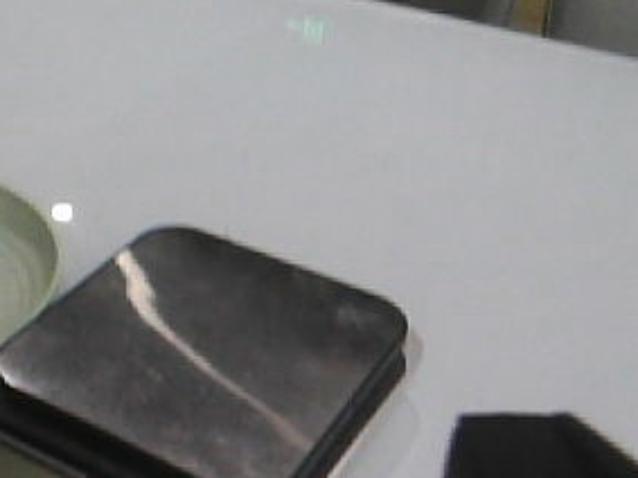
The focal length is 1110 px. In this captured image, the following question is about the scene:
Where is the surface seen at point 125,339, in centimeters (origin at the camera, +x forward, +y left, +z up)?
(45.6, 8.0, -4.2)

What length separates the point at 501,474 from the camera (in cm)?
10.7

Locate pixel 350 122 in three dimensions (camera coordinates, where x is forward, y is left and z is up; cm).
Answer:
(73.7, -2.1, 7.6)

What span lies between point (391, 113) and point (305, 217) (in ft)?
0.516

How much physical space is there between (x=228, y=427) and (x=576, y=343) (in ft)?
0.674

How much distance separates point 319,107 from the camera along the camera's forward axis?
0.754 meters

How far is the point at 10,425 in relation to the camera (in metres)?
0.425

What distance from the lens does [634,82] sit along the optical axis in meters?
0.833

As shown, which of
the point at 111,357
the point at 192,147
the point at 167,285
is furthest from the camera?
the point at 192,147

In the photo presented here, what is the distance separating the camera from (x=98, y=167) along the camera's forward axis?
0.657 metres

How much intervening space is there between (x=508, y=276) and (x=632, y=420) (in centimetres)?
11.4

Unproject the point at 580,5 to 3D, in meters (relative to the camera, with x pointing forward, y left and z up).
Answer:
(1.058, -0.237, 0.215)

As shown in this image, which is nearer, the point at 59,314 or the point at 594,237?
the point at 59,314

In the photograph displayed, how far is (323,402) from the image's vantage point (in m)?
0.436

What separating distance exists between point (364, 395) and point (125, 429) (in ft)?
0.316

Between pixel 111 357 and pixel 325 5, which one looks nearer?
pixel 111 357

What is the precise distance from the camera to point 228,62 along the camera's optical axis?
0.808 meters

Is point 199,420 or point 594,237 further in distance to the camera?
point 594,237

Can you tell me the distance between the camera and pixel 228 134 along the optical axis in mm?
710

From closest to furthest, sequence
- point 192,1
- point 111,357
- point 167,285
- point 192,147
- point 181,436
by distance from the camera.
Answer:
point 181,436 < point 111,357 < point 167,285 < point 192,147 < point 192,1

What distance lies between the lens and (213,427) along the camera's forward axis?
16.43 inches

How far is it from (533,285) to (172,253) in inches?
7.61

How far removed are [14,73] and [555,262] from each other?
38.9cm
